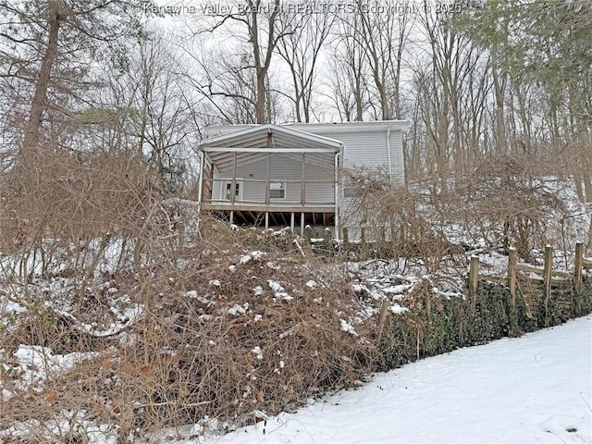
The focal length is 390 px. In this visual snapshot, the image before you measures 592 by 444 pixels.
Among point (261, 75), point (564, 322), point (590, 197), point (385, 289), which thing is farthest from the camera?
point (261, 75)

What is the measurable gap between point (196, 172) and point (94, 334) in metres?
17.1

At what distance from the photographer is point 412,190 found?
9008 millimetres

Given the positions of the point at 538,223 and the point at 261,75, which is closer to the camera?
the point at 538,223

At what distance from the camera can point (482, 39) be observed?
7961mm

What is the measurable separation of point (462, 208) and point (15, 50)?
1372 centimetres

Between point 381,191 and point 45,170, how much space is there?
6.97 meters

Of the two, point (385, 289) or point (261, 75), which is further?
point (261, 75)

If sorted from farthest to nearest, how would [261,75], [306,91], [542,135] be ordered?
1. [306,91]
2. [261,75]
3. [542,135]

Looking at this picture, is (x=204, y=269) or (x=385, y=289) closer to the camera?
(x=204, y=269)

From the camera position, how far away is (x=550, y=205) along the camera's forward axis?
880cm

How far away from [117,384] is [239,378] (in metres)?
1.30

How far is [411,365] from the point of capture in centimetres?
607

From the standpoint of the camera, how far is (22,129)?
24.5 feet

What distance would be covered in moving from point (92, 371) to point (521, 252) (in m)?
8.83

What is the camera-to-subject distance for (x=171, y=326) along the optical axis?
463cm

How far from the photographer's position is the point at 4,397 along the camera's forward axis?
13.0ft

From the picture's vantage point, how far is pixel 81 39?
42.3ft

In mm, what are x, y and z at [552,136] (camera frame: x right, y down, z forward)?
(8718, -2906, 13219)

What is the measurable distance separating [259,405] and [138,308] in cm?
193

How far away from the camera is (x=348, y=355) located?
17.8ft

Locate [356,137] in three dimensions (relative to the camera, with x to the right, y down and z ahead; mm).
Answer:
(2588, -3615, 16625)

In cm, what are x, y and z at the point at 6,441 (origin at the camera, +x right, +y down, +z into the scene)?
(-276, 210, 372)
